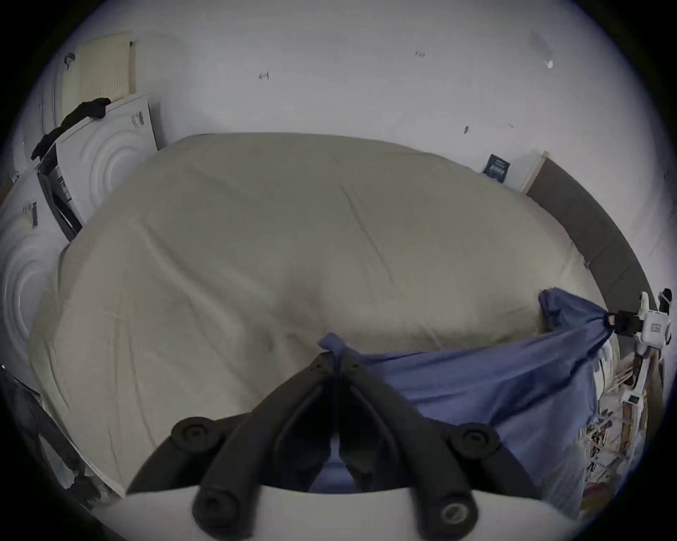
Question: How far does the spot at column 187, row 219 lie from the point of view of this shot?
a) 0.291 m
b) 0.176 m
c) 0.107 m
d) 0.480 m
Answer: a

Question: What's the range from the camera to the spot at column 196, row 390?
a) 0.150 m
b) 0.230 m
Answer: a

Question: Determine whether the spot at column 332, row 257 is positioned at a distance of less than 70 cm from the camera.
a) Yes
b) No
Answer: a

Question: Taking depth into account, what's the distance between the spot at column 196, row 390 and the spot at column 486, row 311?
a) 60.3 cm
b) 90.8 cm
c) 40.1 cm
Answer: c

